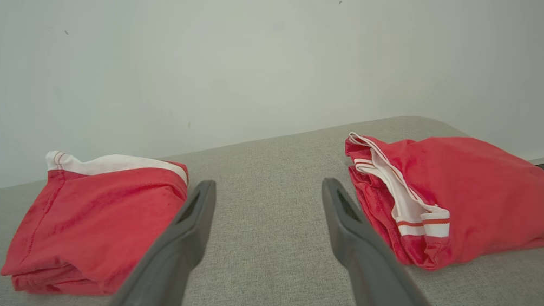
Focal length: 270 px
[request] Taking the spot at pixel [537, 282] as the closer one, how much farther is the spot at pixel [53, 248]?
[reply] 0.050 metres
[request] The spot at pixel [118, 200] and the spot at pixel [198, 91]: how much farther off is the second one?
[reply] 0.365 metres
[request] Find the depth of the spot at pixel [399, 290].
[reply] 0.061 metres
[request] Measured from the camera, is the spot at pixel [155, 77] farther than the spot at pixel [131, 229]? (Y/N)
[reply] Y
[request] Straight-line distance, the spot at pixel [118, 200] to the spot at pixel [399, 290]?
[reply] 0.285 metres
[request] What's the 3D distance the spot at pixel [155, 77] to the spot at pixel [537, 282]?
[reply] 0.695 metres
